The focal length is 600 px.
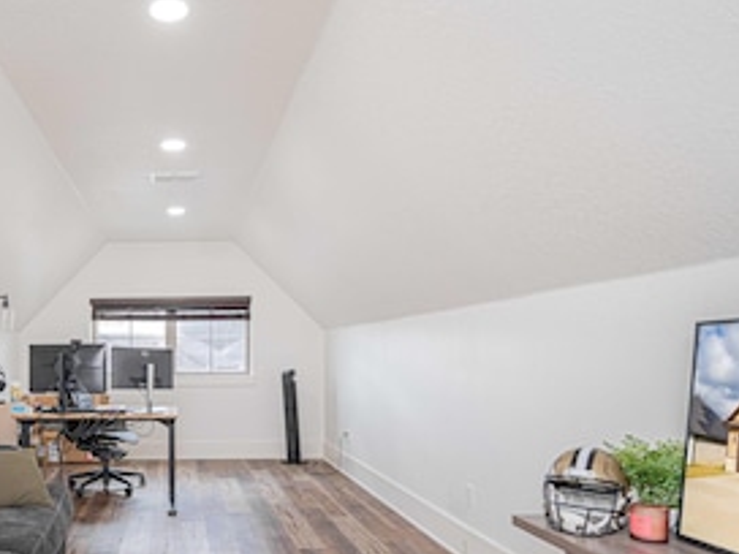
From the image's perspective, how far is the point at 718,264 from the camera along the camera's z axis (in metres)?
2.39

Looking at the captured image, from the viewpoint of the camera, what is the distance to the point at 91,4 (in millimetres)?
2180

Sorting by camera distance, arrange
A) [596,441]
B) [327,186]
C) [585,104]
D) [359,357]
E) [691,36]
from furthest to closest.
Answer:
1. [359,357]
2. [327,186]
3. [596,441]
4. [585,104]
5. [691,36]

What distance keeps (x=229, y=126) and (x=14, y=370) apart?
160 inches

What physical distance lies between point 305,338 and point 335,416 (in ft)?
3.24

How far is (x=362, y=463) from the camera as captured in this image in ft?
18.1

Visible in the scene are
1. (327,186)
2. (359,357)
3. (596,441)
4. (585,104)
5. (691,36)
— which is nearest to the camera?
(691,36)

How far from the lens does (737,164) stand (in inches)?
78.5

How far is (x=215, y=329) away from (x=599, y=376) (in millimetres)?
4733

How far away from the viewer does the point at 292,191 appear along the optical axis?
4.22 meters

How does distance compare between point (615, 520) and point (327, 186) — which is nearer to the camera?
point (615, 520)

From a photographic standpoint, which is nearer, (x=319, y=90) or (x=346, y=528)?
(x=319, y=90)

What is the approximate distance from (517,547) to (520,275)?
51.9 inches

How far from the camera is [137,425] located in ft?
20.2

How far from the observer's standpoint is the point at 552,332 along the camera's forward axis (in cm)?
312

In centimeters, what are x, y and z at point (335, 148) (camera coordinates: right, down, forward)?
(-25, -64, 330)

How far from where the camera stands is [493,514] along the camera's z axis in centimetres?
341

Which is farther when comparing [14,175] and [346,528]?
[346,528]

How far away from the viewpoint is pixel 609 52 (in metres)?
1.91

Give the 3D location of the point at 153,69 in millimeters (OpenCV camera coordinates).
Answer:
(-1020, -947, 2726)

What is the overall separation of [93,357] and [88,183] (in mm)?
1466

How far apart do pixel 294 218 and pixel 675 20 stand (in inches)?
123

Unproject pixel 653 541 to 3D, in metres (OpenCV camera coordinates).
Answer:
(0.79, 0.82, 2.07)
